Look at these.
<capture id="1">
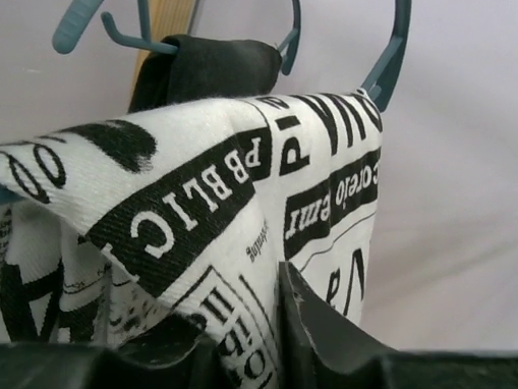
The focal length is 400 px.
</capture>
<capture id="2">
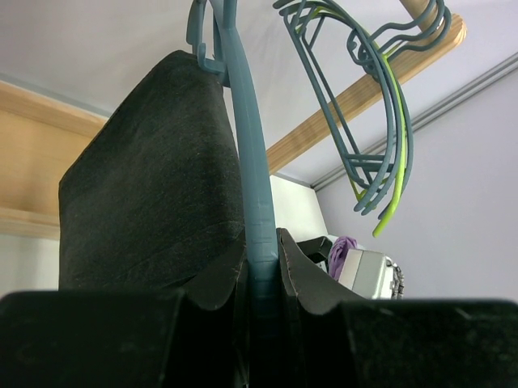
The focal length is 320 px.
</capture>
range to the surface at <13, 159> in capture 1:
3 inches.
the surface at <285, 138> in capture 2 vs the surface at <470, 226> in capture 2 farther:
The surface at <470, 226> in capture 2.
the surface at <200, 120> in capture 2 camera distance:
8 inches.
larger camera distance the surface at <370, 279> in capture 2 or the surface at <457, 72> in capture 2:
The surface at <457, 72> in capture 2.
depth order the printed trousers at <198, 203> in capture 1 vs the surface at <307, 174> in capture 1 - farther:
The surface at <307, 174> in capture 1.
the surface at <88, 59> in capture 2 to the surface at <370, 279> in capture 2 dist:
25 inches.
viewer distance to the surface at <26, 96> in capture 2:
21 inches.
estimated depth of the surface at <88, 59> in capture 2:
23 inches.
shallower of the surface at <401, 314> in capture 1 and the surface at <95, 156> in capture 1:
The surface at <95, 156> in capture 1.
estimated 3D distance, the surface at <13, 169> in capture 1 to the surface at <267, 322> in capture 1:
3 inches.
